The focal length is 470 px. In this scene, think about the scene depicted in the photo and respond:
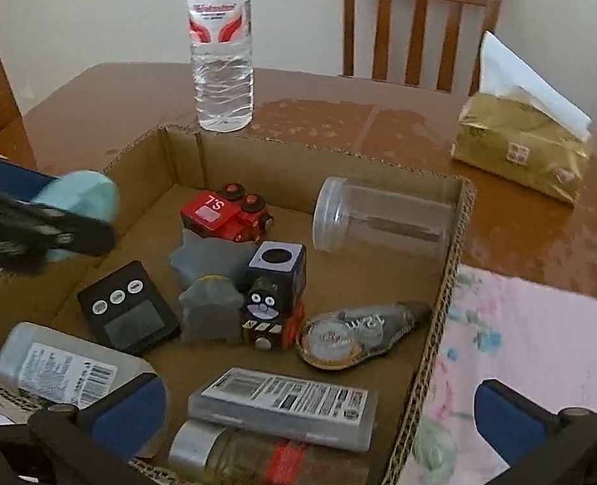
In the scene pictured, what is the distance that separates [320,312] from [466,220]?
0.358ft

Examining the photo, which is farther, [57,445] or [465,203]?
[465,203]

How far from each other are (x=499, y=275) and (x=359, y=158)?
13.8 cm

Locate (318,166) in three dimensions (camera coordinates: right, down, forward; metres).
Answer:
(0.014, -0.056, 0.347)

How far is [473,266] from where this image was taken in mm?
351

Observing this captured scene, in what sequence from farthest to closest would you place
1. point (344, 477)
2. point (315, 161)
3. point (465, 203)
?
point (315, 161), point (465, 203), point (344, 477)

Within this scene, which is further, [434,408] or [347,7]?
[347,7]

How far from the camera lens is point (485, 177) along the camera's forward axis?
436 millimetres

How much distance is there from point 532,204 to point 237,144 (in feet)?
0.874

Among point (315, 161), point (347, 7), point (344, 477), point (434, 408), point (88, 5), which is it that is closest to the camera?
point (344, 477)

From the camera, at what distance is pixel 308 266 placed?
1.108ft

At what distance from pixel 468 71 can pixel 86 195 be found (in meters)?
1.066

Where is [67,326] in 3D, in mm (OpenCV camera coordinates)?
(-160, 55, 300)

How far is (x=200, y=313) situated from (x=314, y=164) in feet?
0.476

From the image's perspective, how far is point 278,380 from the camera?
237 millimetres

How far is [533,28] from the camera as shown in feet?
3.277

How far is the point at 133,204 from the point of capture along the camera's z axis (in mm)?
366

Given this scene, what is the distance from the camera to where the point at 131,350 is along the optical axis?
0.902ft

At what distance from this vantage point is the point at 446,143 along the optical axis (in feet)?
1.574

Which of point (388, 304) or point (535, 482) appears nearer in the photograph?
point (535, 482)

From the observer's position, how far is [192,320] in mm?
263

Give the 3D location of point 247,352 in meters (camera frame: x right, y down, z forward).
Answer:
(-0.031, 0.065, 0.281)

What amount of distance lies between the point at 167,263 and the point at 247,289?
9.5cm
